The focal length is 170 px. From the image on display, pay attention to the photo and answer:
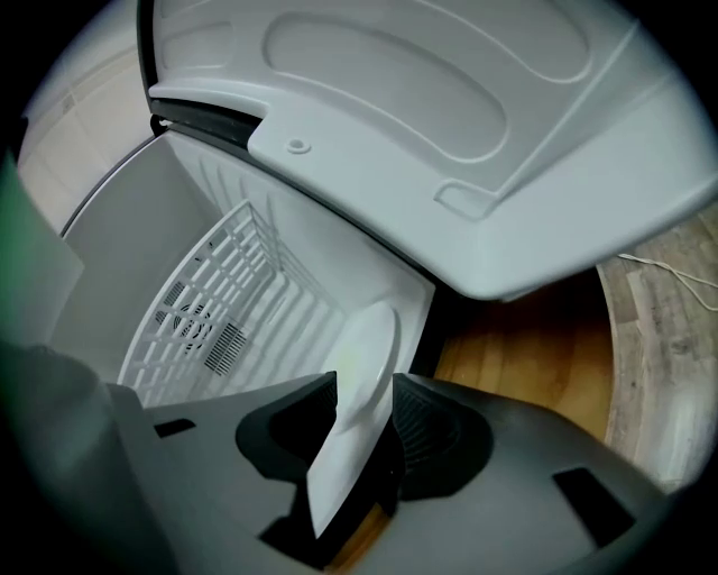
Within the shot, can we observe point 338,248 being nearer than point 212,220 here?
Yes

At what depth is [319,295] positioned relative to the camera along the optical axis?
12.27 inches

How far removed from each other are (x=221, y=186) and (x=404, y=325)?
260 millimetres

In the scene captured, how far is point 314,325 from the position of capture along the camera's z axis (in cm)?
30.9

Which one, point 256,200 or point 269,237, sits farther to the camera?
point 269,237

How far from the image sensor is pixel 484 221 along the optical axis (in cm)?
7.9

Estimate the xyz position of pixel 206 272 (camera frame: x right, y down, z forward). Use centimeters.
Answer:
(-17.2, -1.7, 15.2)

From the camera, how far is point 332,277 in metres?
0.223

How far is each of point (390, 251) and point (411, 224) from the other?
0.264 ft

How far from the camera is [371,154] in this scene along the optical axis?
0.216ft

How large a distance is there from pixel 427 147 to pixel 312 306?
11.70 inches

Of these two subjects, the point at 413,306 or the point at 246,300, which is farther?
the point at 246,300

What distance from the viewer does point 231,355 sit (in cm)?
24.8

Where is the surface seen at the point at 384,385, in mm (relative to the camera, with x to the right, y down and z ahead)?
(19, 77, 121)

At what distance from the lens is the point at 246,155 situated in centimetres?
11.0

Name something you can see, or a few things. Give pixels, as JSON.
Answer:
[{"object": "open fridge", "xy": [118, 243]}, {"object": "thin white plate", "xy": [365, 337]}, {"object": "floor", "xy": [527, 359]}]

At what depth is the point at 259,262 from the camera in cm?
26.2

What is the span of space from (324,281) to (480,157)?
0.221m
